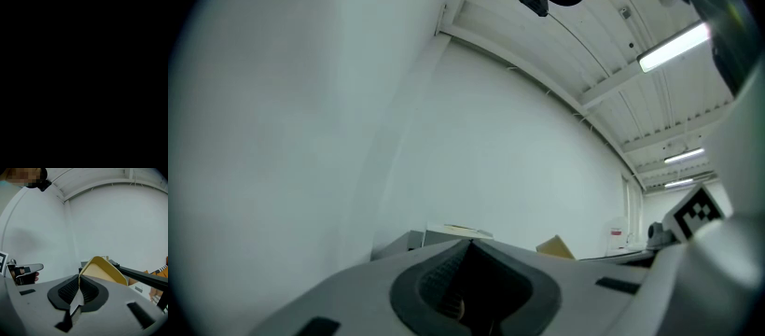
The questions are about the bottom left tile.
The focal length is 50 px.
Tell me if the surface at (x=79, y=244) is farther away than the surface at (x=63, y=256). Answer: Yes
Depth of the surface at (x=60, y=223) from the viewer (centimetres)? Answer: 78.7 centimeters, roughly.
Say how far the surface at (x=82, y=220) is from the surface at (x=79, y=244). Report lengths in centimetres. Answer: Close to 48.1 centimeters.
